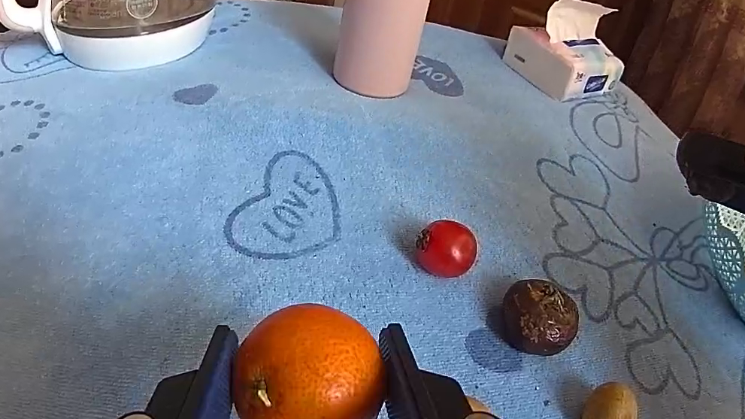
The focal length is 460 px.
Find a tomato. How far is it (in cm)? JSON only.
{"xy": [448, 247], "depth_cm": 21.4}
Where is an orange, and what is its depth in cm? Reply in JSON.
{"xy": [310, 386], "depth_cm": 9.5}
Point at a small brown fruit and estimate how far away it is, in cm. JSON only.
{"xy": [611, 410], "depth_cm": 15.2}
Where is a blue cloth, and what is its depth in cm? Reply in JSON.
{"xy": [47, 243], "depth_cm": 19.9}
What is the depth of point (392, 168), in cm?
28.3
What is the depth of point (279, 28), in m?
0.43
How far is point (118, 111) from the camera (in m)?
0.29
